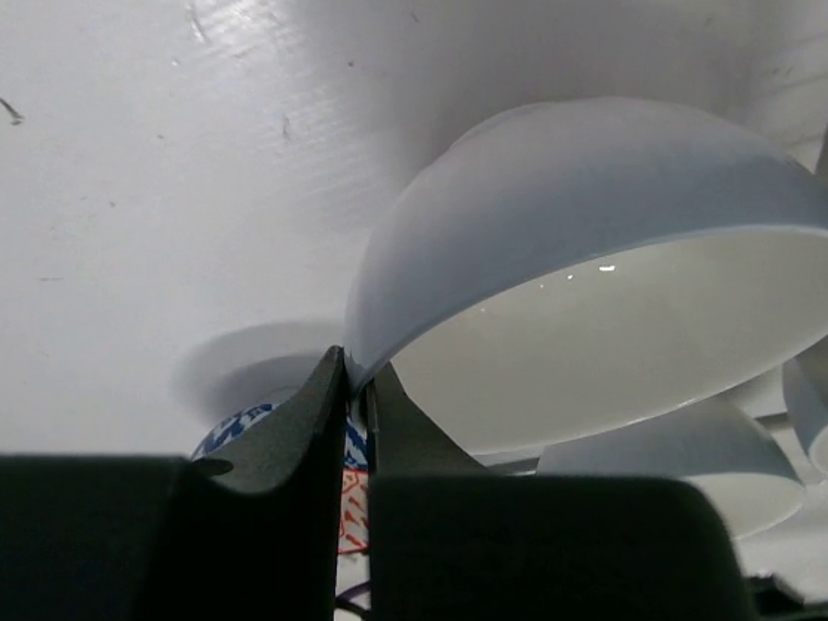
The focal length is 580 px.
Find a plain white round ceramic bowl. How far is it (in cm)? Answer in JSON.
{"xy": [718, 262], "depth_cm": 15.9}
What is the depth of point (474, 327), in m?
0.184
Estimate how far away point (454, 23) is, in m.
0.150
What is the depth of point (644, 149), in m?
0.102
